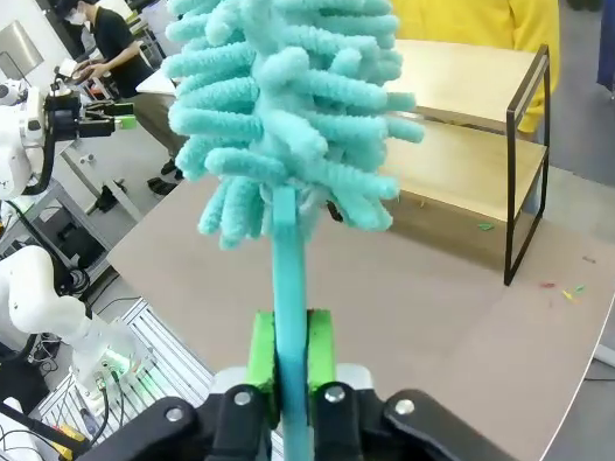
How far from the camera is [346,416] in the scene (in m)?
0.093

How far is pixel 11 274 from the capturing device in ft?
2.648

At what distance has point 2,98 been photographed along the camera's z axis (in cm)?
150.5

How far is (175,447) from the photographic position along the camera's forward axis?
0.084 metres

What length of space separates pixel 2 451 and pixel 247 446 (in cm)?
121.8

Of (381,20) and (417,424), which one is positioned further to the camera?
(381,20)

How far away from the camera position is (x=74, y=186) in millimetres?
3163

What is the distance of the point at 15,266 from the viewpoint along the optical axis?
820 mm

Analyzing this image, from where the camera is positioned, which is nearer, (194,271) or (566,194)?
(194,271)

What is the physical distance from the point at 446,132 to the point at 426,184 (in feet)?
0.471

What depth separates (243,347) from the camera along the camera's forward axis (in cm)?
80.5

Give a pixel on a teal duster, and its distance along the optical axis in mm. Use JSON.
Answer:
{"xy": [284, 85], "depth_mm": 99}

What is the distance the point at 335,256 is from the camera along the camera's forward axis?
34.52 inches

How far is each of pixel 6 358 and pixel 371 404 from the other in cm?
260.1

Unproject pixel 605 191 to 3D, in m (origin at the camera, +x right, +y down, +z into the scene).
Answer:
(1.496, -0.182, 1.743)

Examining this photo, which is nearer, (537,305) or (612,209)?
(537,305)

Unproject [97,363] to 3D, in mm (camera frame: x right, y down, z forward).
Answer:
(-544, 352, 971)

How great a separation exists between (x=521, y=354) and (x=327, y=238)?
0.473m
